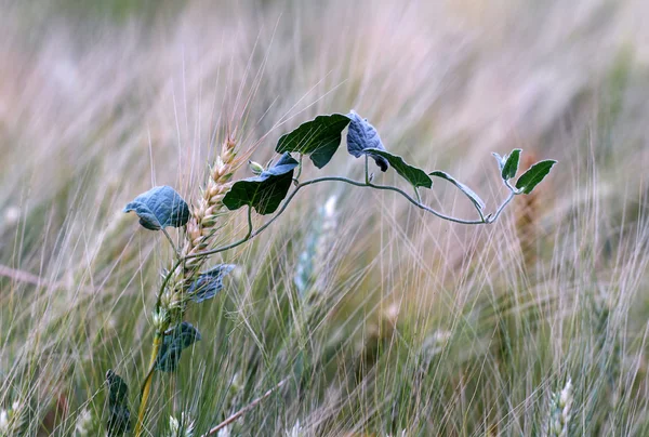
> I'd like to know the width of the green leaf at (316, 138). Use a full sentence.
The real-world width of the green leaf at (316, 138) is close to 0.021 meters.
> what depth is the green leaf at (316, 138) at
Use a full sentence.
Along the camera's viewing axis, the green leaf at (316, 138) is 0.478 meters out.
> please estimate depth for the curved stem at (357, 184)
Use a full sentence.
In camera coordinates, the curved stem at (357, 184) has a depth of 0.469 meters.
